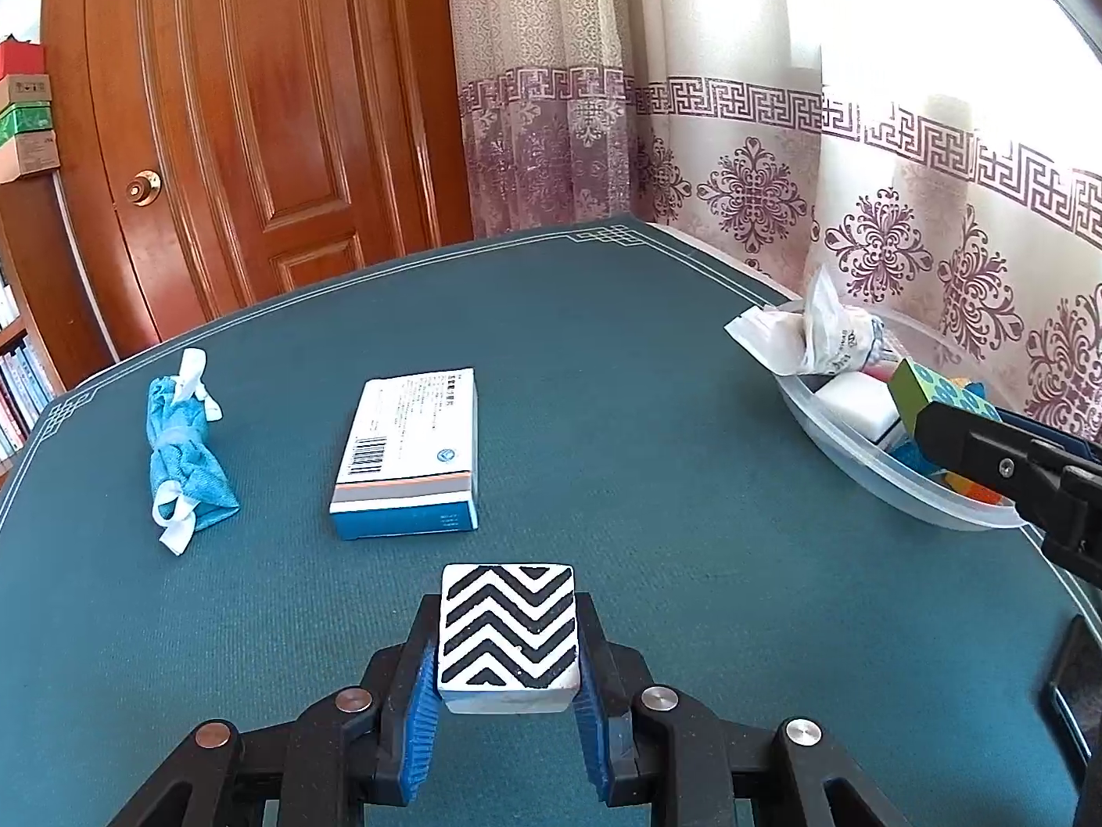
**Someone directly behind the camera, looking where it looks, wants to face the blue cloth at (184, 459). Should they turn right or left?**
Left.

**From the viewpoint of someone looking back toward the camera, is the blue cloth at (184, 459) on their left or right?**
Right.

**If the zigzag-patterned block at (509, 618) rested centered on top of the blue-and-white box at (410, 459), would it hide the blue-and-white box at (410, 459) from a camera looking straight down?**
No.

